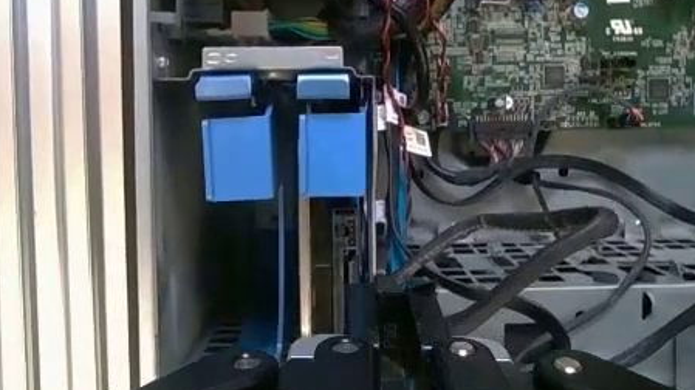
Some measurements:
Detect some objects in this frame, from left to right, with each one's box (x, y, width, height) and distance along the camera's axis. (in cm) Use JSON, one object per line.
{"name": "blue plastic drive bracket", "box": [195, 74, 59, 28], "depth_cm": 18.5}
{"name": "blue plastic drive bracket", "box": [201, 105, 75, 98], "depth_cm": 19.1}
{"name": "blue plastic drive bracket", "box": [296, 73, 55, 28], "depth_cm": 18.6}
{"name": "blue plastic drive bracket", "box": [299, 107, 71, 91], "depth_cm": 19.1}
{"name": "black cable", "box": [421, 268, 150, 83], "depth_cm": 24.2}
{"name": "black cable", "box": [515, 178, 141, 186], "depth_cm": 24.5}

